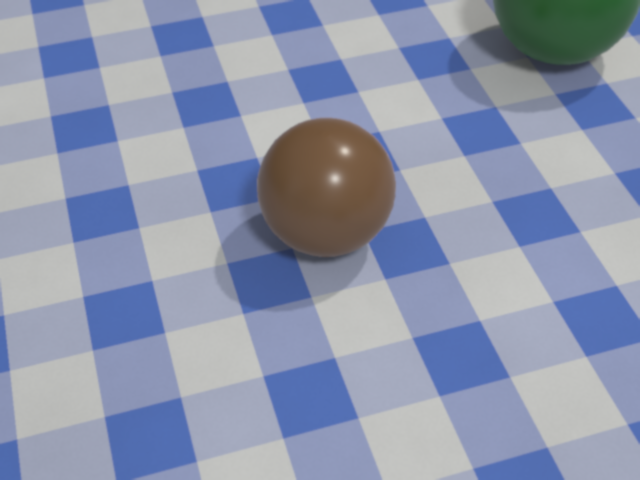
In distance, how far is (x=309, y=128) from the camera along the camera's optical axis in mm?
269

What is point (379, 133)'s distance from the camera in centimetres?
32.7

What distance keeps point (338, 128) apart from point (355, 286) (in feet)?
0.151

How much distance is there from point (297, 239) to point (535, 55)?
0.401 feet

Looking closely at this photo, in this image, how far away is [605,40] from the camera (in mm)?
327

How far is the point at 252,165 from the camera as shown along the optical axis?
0.318 metres

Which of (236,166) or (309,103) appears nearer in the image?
(236,166)

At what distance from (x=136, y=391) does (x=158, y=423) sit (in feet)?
0.040

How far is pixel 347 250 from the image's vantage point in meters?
0.275

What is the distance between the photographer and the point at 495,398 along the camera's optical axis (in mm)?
255

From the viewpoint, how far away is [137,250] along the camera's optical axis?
0.293m

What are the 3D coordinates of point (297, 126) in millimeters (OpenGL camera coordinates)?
(-6, 32, -274)

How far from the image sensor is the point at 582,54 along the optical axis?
33.1 centimetres

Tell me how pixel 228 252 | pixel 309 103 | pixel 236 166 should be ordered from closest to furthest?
1. pixel 228 252
2. pixel 236 166
3. pixel 309 103

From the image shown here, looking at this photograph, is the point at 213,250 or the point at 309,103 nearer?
the point at 213,250

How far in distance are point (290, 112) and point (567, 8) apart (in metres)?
0.097

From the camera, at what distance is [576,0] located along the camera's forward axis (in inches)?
12.43

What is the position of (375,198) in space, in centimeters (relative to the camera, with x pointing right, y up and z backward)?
(1.5, 1.1, -26.7)

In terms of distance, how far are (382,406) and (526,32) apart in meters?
0.145

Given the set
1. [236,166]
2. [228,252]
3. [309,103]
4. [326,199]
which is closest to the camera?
[326,199]

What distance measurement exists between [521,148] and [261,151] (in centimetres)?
8.5

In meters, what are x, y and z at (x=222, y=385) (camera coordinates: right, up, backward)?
(-0.026, -0.038, -0.259)

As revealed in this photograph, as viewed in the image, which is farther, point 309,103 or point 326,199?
point 309,103
